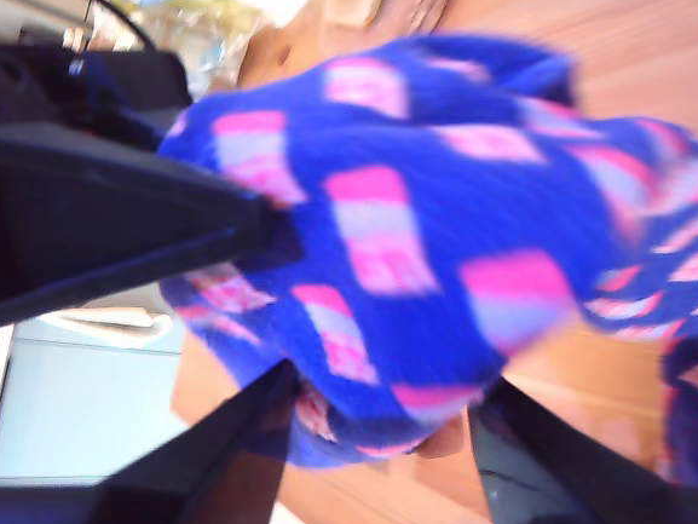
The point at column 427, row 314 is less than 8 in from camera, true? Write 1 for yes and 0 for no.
1
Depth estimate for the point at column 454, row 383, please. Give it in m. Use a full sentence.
The range from the camera to the point at column 454, row 383 is 0.086 m.
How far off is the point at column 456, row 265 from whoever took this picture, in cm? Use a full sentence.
In this image, the depth of the point at column 456, row 265 is roughly 8.2 cm.
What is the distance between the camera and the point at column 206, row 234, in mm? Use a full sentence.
Along the camera's viewing axis, the point at column 206, row 234 is 102 mm out.
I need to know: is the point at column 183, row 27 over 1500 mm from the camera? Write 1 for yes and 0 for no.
0
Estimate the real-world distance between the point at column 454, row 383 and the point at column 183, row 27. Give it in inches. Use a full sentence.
The actual distance between the point at column 454, row 383 and the point at column 183, row 27 is close to 35.1 in.
